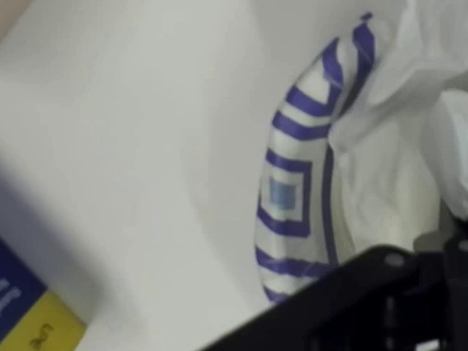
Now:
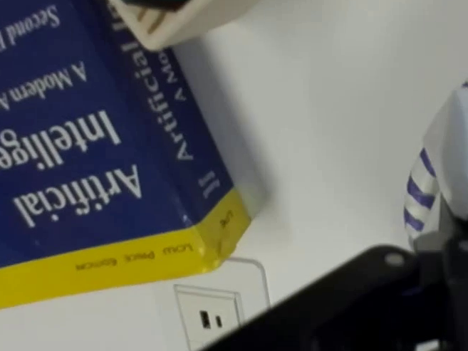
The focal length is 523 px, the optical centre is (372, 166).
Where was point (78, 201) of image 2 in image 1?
out of view
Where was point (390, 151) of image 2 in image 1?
[236, 184]
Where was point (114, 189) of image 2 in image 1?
out of view
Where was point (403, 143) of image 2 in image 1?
[249, 170]
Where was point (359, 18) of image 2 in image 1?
[144, 28]
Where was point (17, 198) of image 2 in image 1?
out of view
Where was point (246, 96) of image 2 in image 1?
[25, 167]
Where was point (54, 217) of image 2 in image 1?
out of view
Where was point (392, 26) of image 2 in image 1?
[189, 28]
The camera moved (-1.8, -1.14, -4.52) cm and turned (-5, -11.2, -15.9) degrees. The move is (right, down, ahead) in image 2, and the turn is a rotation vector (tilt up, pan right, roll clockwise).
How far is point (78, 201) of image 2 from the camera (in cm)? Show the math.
Same point in image 1: out of view, so can't triangulate
Estimated depth ≈ 24.0 cm
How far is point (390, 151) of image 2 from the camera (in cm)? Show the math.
Same point in image 1: (236, 184)
Lens distortion: small
With the camera's turn undone = (236, 184) rotated by (5, 11.2, 15.9) degrees = (346, 116)
Shift in x = 346 - 390 = -44 px
Pixels from centre = 346 - 372 = -26 px
Depth = (focal length · move right - pixels from centre · move ahead) / shift = (523 · (-1.8) - (-26) · (-4.52)) / (-44) = (-941.4 - 117.52) / (-44) = -1058.92 / (-44) = 24.1 cm
